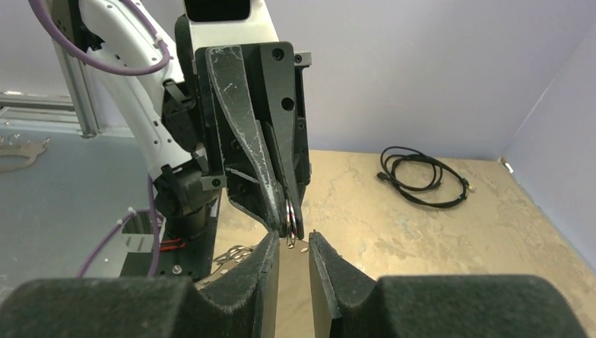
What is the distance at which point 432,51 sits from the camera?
2.298ft

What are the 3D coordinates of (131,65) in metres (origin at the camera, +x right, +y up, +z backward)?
(-0.197, 0.122, -0.388)

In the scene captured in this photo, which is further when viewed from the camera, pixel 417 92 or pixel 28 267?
pixel 417 92

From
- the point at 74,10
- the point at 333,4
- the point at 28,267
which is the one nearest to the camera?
the point at 74,10

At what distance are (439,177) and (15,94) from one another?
1026 millimetres

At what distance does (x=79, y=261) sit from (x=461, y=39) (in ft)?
2.668

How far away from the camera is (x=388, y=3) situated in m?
0.633

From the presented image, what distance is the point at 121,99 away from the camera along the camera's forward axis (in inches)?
17.75

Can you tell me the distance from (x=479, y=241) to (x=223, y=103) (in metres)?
0.628

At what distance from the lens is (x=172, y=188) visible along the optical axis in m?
0.457

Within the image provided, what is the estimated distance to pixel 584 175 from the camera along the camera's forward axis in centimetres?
67.3

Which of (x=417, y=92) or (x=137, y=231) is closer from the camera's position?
(x=137, y=231)

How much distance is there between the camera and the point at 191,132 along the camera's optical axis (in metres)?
0.329

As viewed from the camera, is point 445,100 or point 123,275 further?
point 445,100

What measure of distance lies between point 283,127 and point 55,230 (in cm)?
53.0

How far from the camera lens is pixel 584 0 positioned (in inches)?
25.73

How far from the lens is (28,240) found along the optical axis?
1.673ft

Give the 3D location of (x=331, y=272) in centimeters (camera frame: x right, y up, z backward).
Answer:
(0.9, -2.8, -9.1)

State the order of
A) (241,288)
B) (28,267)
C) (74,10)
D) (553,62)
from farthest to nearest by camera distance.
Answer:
(553,62) → (28,267) → (74,10) → (241,288)

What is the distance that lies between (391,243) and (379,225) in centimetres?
4.4

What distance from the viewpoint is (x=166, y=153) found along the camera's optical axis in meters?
0.458

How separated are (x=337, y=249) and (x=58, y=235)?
459 mm

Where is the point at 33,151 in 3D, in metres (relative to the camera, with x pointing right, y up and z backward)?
(-0.533, 0.036, -0.659)
